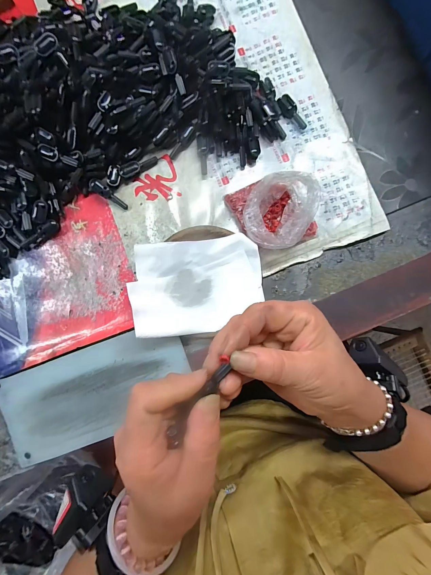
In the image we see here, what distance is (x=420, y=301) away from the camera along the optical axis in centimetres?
27.5

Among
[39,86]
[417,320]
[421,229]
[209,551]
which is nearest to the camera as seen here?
[209,551]

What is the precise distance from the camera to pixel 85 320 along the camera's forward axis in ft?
0.916

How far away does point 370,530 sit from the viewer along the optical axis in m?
0.193

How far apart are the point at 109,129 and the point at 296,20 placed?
24.8 cm

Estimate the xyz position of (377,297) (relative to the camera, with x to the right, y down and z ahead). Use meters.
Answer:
(0.175, 0.010, 0.280)

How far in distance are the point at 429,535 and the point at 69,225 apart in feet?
1.312

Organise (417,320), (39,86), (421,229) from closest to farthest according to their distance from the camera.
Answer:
1. (39,86)
2. (421,229)
3. (417,320)

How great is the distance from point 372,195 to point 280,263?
0.125 meters

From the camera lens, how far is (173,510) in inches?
6.20

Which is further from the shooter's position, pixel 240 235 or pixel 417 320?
pixel 417 320

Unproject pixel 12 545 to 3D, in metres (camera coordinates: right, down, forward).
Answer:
(-0.318, 0.405, 0.406)

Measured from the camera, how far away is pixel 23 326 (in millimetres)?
280

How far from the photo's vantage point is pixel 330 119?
287 millimetres

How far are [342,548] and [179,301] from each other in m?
0.236

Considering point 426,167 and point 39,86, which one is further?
point 426,167

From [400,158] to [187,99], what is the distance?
0.796ft

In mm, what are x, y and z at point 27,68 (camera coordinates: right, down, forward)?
(-179, -207, 246)

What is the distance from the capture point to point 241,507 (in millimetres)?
237

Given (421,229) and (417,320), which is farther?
(417,320)

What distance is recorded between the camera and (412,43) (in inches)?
11.29

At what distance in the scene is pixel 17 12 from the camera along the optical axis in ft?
0.984

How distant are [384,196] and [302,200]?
9.6 centimetres
